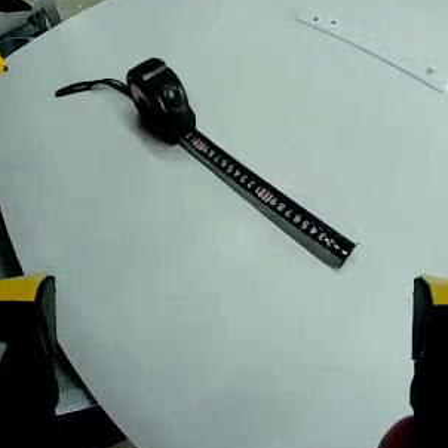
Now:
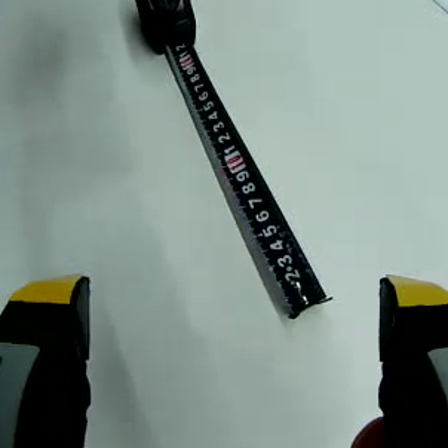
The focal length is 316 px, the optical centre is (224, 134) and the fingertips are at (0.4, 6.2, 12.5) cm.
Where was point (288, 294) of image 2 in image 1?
[333, 252]
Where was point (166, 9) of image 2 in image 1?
[177, 111]
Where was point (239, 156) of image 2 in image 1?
[266, 190]
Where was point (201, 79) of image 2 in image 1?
[216, 152]
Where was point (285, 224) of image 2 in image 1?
[313, 217]
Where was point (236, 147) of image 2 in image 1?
[262, 186]
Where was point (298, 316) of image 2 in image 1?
[344, 264]
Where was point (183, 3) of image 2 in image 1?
[185, 104]
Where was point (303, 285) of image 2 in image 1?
[339, 245]
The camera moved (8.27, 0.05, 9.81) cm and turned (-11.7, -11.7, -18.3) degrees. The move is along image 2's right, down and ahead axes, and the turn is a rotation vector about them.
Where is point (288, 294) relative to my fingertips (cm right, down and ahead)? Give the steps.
Match in image 1: (333, 252)
Lens distortion: large, but it mostly cancels out here
Corrected for the turn = (333, 252) rotated by (11.7, 11.7, 18.3) degrees = (366, 228)
Shift in x = 366 - 288 = 78 px
Pixels from centre = 366 - 224 = 142 px
Depth = (focal length * move right - pixels from centre * move ahead) / shift = (316 * 8.27 - 142 * 9.81) / 78 = (2613.32 - 1393.02) / 78 = 1220.3 / 78 = 15.6 cm
Right of the camera: about 3.5 cm
Down from the camera: about 8.9 cm
Offset = (right, down, depth) - fingertips = (3.5, 8.9, 15.6) - (0.4, 6.2, 12.5) = (3.1, 2.7, 3.1) cm
Between the fingers? no
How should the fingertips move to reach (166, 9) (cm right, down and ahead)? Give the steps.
Match in image 1: (177, 111)
Lens distortion: large, but it mostly cancels out here
Corrected for the turn = (177, 111) rotated by (11.7, 11.7, 18.3) degrees = (261, 42)
Shift in x = 261 - 166 = 95 px
Pixels from centre = 261 - 224 = 37 px
Depth = (focal length * move right - pixels from centre * move ahead) / shift = (316 * 8.27 - 37 * 9.81) / 95 = (2613.32 - 362.97) / 95 = 2250.35 / 95 = 23.7 cm
Right of the camera: about -4.6 cm
Down from the camera: about -10.0 cm
Offset = (right, down, depth) - fingertips = (-4.6, -10.0, 23.7) - (0.4, 6.2, 12.5) = (-5.0, -16.2, 11.2) cm
Between the fingers? no
